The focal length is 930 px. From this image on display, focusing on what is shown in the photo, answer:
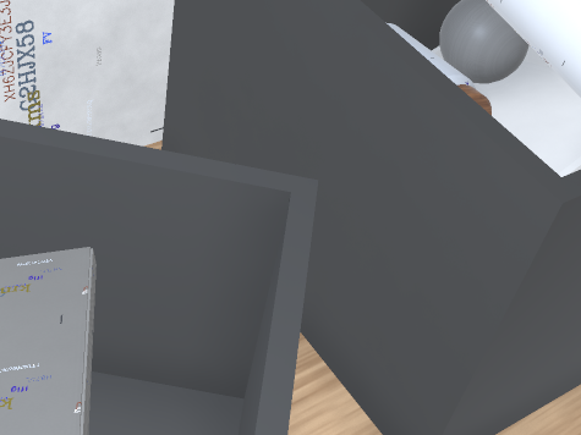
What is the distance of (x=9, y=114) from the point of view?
0.851 meters

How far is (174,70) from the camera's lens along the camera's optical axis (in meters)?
0.619

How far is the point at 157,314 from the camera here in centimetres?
49.5

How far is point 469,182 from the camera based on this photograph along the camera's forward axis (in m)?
0.414

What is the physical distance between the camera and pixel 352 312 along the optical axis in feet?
1.730

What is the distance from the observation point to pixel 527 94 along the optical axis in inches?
26.87

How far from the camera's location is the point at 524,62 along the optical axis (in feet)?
2.379

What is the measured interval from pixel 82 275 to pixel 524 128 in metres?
0.364

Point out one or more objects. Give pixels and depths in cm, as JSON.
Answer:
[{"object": "ball", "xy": [481, 42], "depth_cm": 67.1}]

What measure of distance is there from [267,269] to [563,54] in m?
0.232

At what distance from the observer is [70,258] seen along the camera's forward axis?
1.335 ft

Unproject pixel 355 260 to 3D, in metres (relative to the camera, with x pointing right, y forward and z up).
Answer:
(0.036, 0.509, -0.024)

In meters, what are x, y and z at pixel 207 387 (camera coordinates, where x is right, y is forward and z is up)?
(-0.048, 0.536, -0.099)

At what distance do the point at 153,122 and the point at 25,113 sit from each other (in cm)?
15.2

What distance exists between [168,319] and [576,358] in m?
0.241
